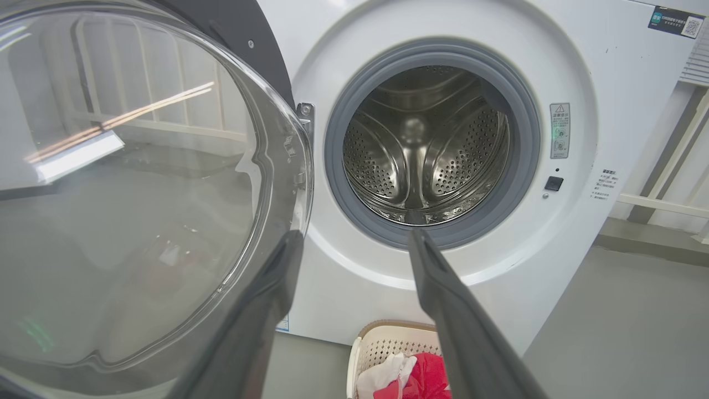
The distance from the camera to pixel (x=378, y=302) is 52.7 centimeters.
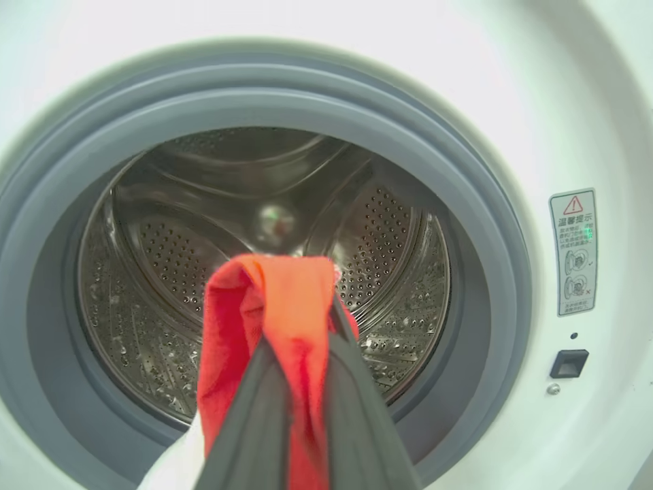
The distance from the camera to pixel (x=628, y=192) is 16.7 centimeters.
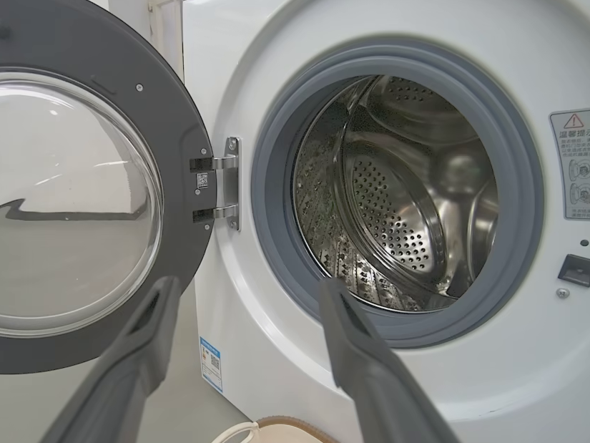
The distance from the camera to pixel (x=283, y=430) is 49.9 centimeters.
